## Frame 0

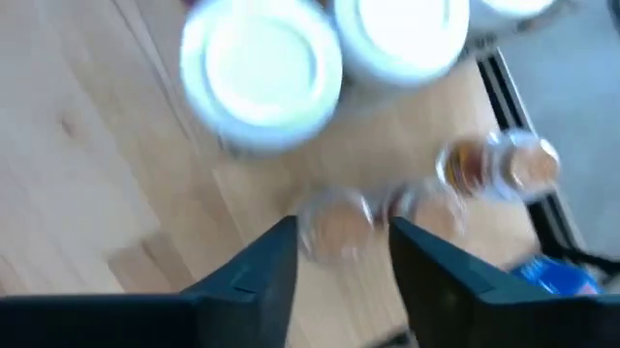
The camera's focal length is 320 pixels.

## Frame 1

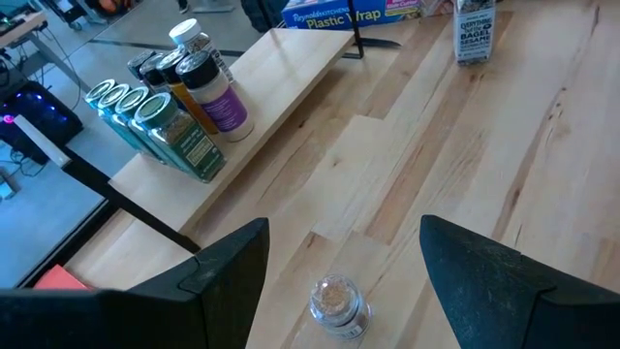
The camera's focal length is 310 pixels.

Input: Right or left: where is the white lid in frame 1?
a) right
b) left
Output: b
